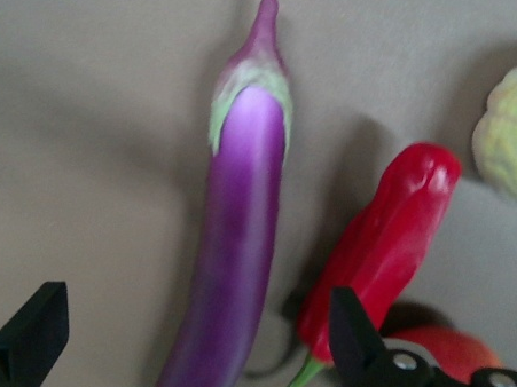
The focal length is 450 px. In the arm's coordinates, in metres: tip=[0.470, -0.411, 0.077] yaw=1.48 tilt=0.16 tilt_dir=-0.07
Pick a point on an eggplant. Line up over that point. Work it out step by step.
Eggplant: at (242, 242)
Spot straight below the gripper: (205, 242)
Error right in the picture ≈ 0.018 m
Error up in the picture ≈ 0.003 m
Picture right, in the arm's axes = (cos(yaw), sin(yaw)) = (cos(1.48), sin(1.48)) = (0.091, 0.996)
Picture up, in the arm's axes = (-sin(yaw), cos(yaw)) = (-0.996, 0.091)
Move = error right · picture right + error up · picture up = 0.018 · (0.091, 0.996) + 0.003 · (-0.996, 0.091) = (-0.001, 0.018) m
New position = tip + move = (0.470, -0.411) + (-0.001, 0.018) = (0.469, -0.393) m
Length of the move = √((-0.001)² + 0.018²) = 0.018 m
Lined up to begin with (within 0.02 m)? 0.018 < 0.02, so yes
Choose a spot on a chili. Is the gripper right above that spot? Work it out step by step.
Chili: at (391, 242)
Spot straight below the gripper: (205, 242)
Error right in the picture ≈ 0.086 m
Error up in the picture ≈ 0.004 m
Picture right, in the arm's axes = (cos(yaw), sin(yaw)) = (cos(1.48), sin(1.48)) = (0.091, 0.996)
Picture up, in the arm's axes = (-sin(yaw), cos(yaw)) = (-0.996, 0.091)
Move = error right · picture right + error up · picture up = 0.086 · (0.091, 0.996) + 0.004 · (-0.996, 0.091) = (0.004, 0.086) m
New position = tip + move = (0.470, -0.411) + (0.004, 0.086) = (0.474, -0.325) m
Length of the move = √(0.004² + 0.086²) = 0.086 m
Lined up (within 0.02 m)? 0.086 ≥ 0.02, so no
